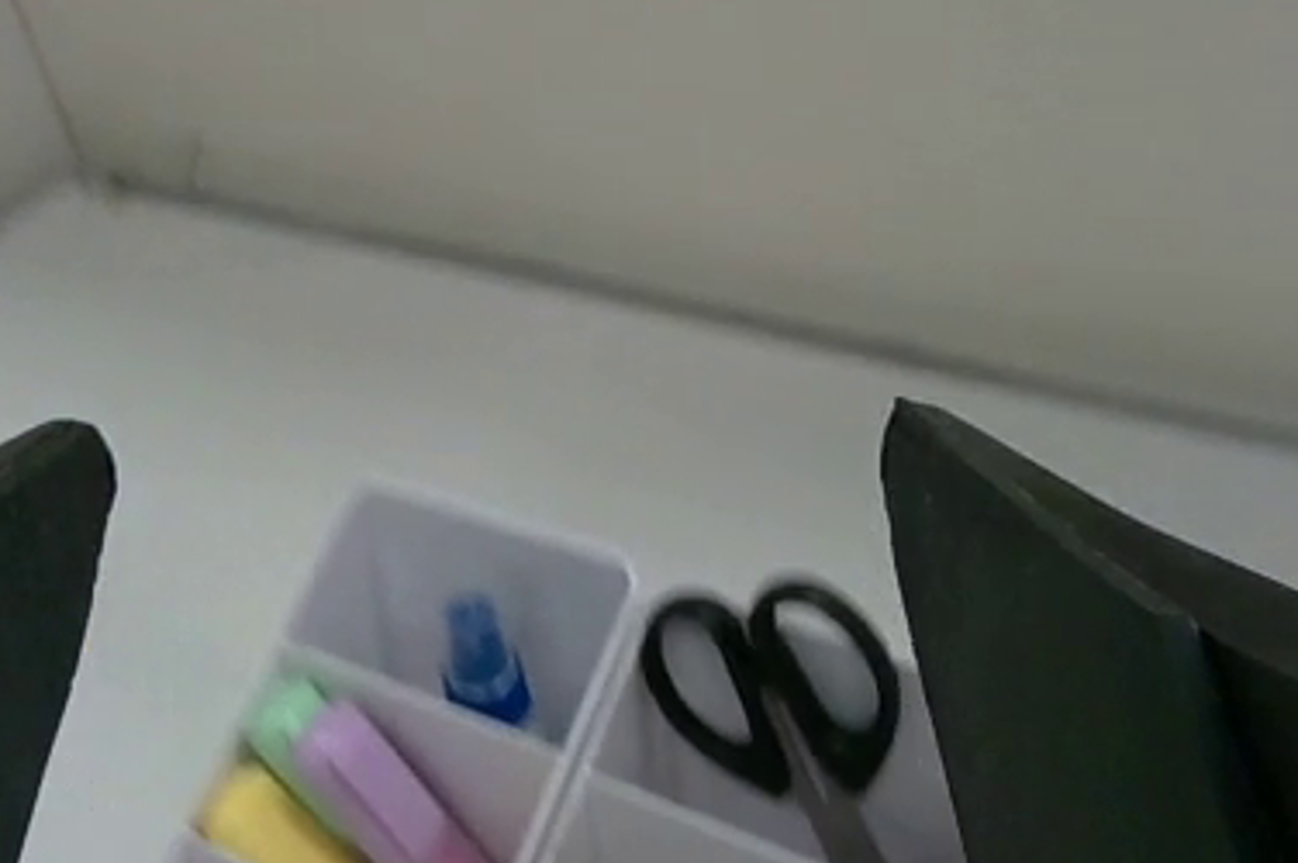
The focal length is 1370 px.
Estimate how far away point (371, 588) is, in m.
0.413
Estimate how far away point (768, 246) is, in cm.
66.1
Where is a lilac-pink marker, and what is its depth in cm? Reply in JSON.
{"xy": [378, 795], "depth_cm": 35.5}
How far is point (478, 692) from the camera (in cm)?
36.0
